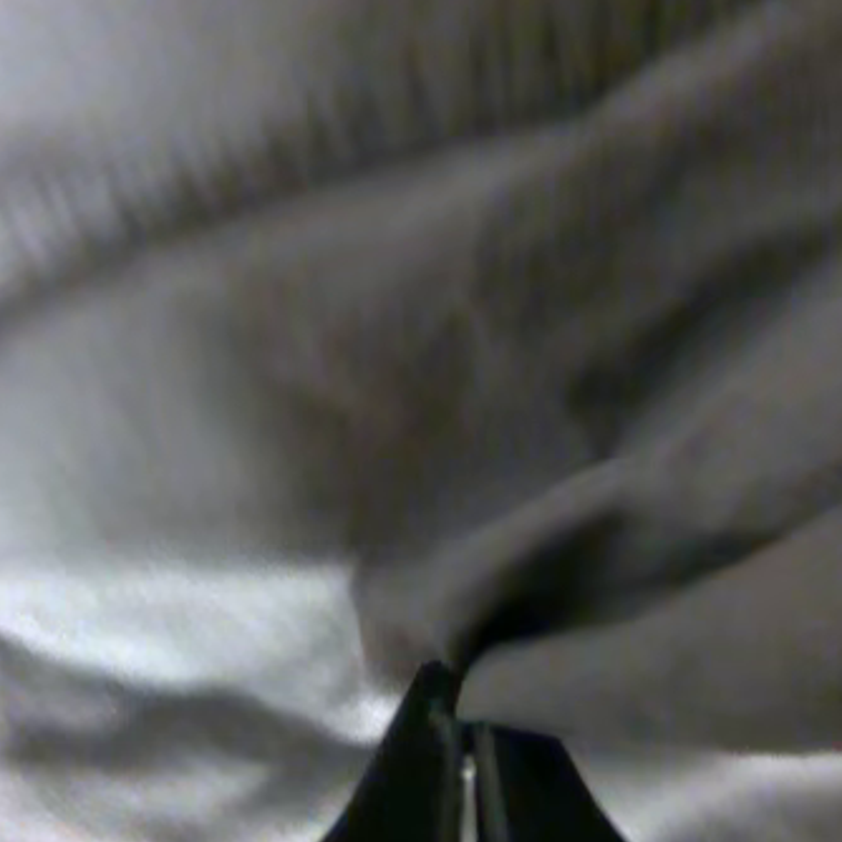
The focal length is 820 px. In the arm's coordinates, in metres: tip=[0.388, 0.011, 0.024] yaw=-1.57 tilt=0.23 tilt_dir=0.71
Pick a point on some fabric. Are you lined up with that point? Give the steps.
Fabric: pixel (623, 339)
Spot straight below the gripper: (499, 577)
Gap right in the image ≈ 0.018 m
Gap up in the image ≈ 0.039 m
Image right, in the arm's axes = (cos(yaw), sin(yaw)) = (cos(-1.57), sin(-1.57)) = (0.001, -1.000)
Image up, in the arm's axes = (-sin(yaw), cos(yaw)) = (1.000, 0.001)
Move = gap right × image right + gap up × image up = 0.018 × (0.001, -1.000) + 0.039 × (1.000, 0.001) = (0.039, -0.018) m
Goal = tip + move = (0.388, 0.011) + (0.039, -0.018) = (0.427, -0.007) m
Distance to move = √(0.039² + (-0.018)²) = 0.043 m
Lined up (within 0.02 m)? 0.043 ≥ 0.02, so no
